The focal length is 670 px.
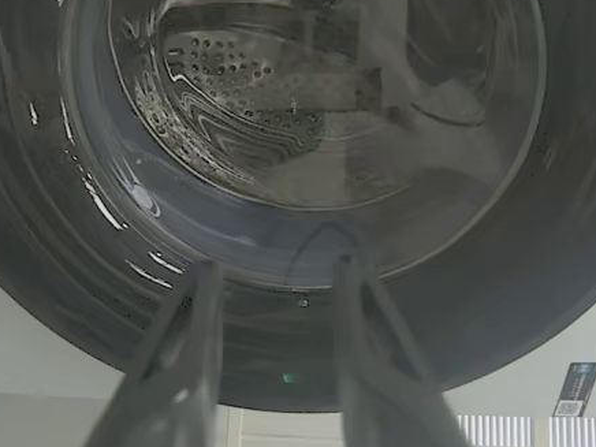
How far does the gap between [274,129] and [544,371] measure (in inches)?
11.82

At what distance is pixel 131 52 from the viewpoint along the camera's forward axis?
47.2cm

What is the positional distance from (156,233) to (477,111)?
0.804 ft

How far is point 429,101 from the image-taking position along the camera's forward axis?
1.499ft

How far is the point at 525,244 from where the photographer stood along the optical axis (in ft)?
1.478

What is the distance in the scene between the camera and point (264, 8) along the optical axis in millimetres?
452

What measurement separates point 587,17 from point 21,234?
381 mm

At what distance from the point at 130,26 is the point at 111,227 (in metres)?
0.139

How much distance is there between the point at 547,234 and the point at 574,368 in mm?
170

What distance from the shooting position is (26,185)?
0.443 meters

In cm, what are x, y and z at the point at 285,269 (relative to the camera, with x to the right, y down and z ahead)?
(-1.1, 3.7, 52.6)

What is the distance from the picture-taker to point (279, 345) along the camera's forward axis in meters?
0.506

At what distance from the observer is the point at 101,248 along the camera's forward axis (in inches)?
18.65

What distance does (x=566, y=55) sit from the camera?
0.395 m

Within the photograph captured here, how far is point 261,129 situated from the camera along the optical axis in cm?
49.8

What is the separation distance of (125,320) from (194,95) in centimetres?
17.2

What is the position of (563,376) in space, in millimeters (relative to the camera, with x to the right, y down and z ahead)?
(222, 129, 558)

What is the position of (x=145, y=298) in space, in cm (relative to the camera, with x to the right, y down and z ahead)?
(-11.1, 5.5, 48.7)
